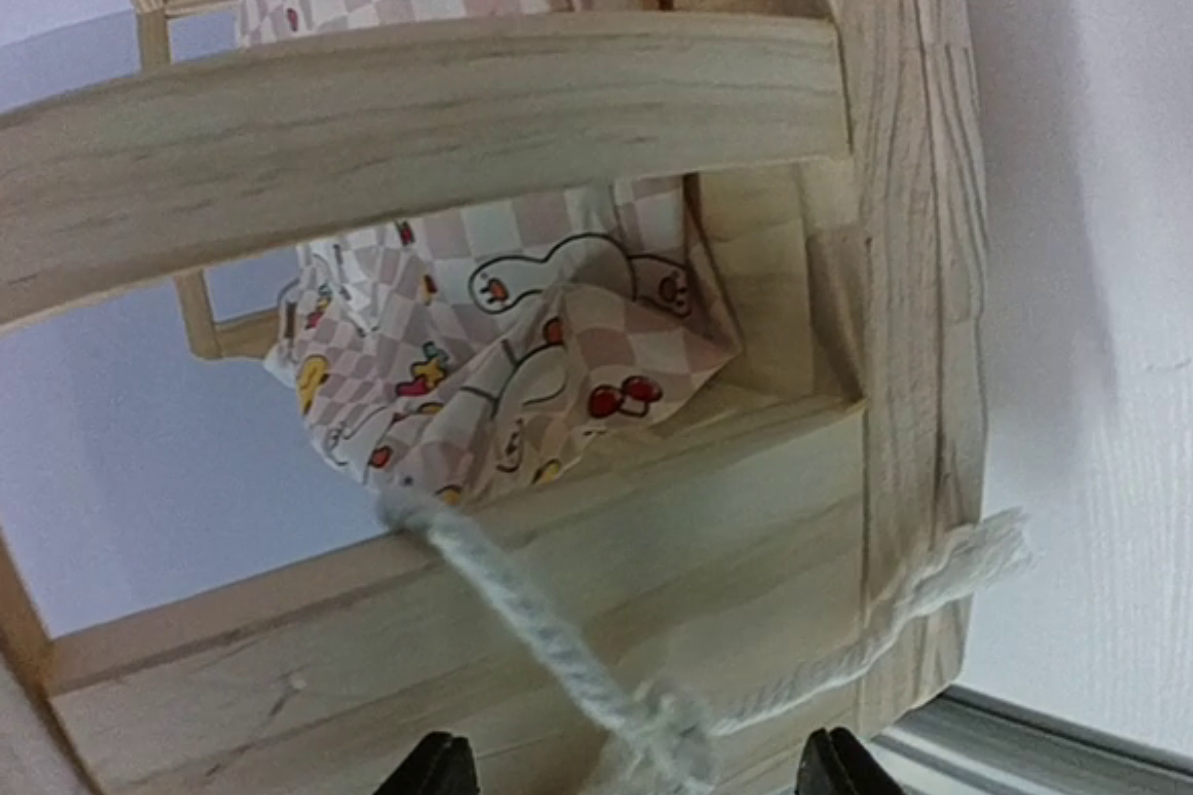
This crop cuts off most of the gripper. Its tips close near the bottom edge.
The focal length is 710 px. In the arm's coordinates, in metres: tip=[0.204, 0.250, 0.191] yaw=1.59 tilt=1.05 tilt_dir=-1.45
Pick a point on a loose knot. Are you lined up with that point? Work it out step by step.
Loose knot: at (662, 736)
Spot straight below the gripper: (1172, 406)
Error right in the picture ~ -0.015 m
Error up in the picture ~ -0.023 m
Picture right, in the arm's axes = (cos(yaw), sin(yaw)) = (cos(1.59), sin(1.59)) = (-0.019, 1.000)
Picture up, in the arm's axes = (-sin(yaw), cos(yaw)) = (-1.000, -0.019)
Move = error right * picture right + error up * picture up = -0.015 * (-0.019, 1.000) + (-0.023) * (-1.000, -0.019) = (0.023, -0.015) m
New position = tip + move = (0.204, 0.250) + (0.023, -0.015) = (0.227, 0.235) m
Length of the move = sqrt(0.023**2 + (-0.015)**2) = 0.027 m
Lined up (within 0.02 m)? 0.027 >= 0.02, so no
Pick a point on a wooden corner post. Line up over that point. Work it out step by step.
Wooden corner post: at (914, 222)
Spot straight below the gripper: (1172, 406)
Error right in the picture ~ -0.039 m
Error up in the picture ~ 0.057 m
Picture right, in the arm's axes = (cos(yaw), sin(yaw)) = (cos(1.59), sin(1.59)) = (-0.019, 1.000)
Picture up, in the arm's axes = (-sin(yaw), cos(yaw)) = (-1.000, -0.019)
Move = error right * picture right + error up * picture up = -0.039 * (-0.019, 1.000) + 0.057 * (-1.000, -0.019) = (-0.056, -0.040) m
New position = tip + move = (0.204, 0.250) + (-0.056, -0.040) = (0.148, 0.210) m
Length of the move = sqrt((-0.056)**2 + (-0.040)**2) = 0.069 m
Lined up before the move (within 0.02 m)? 0.069 >= 0.02, so no
